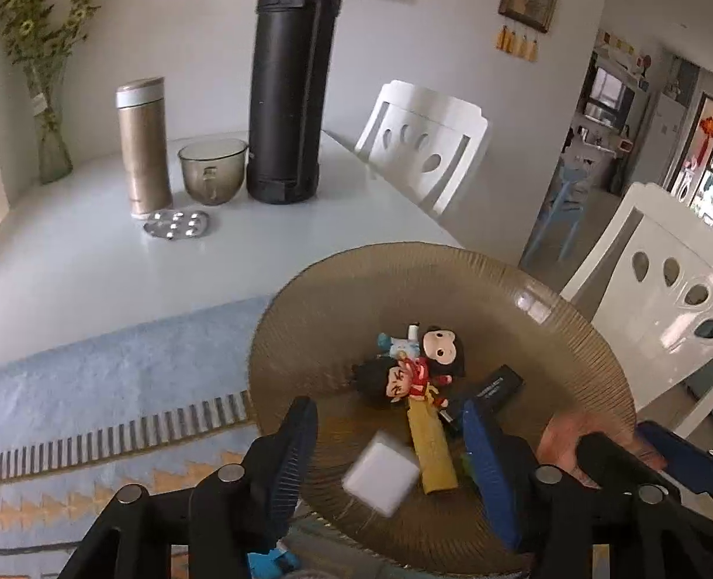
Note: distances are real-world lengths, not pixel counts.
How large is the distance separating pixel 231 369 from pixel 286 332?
0.246 ft

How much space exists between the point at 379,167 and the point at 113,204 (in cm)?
56.9

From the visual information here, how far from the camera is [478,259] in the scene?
0.31 m

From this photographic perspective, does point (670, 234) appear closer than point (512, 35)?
Yes

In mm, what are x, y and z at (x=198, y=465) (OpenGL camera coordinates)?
(-110, -116, -206)

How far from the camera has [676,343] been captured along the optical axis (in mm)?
413

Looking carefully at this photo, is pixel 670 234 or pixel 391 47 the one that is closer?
pixel 670 234

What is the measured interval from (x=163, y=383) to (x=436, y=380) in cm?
21.5

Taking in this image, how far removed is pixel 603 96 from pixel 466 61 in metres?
3.50

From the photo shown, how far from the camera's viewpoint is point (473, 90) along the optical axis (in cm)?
99.7

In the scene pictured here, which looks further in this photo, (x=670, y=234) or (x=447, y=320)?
(x=670, y=234)

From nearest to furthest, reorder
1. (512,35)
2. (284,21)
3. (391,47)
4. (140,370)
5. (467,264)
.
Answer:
(140,370)
(467,264)
(284,21)
(391,47)
(512,35)

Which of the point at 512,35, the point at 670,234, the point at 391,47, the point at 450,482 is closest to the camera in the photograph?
the point at 450,482

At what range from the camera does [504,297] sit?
30.3 cm

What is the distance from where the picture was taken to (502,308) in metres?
0.30

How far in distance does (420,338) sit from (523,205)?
142.3 cm

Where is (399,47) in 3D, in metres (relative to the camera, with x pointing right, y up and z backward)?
(0.102, 0.673, -0.824)

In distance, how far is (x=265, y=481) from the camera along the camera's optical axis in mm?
70

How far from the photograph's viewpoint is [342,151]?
0.76m

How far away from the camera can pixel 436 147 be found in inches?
26.03

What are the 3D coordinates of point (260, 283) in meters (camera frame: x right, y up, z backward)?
(-0.099, 0.007, -0.364)

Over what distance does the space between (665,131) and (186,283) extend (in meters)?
5.37

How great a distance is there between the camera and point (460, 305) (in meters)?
0.31
